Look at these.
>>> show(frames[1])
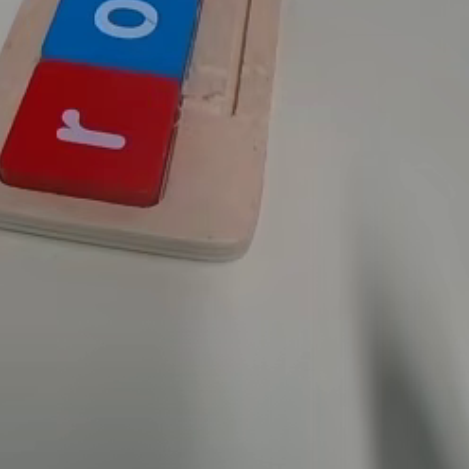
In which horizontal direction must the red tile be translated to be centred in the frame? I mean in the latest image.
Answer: right
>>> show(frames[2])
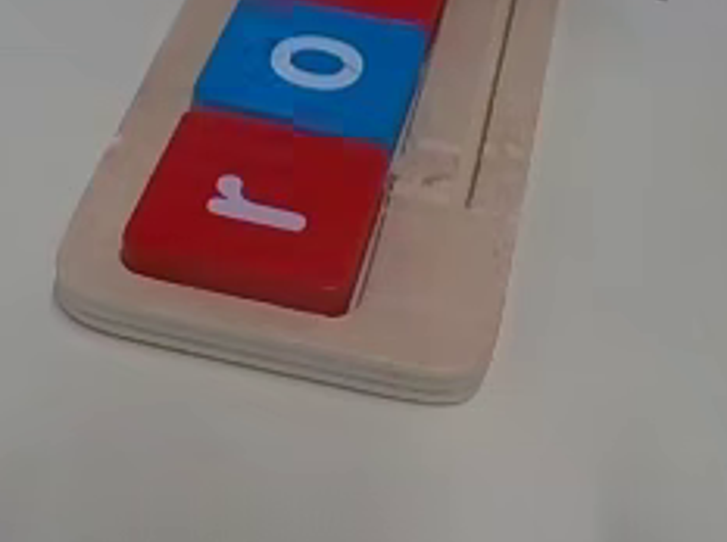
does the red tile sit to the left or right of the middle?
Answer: left
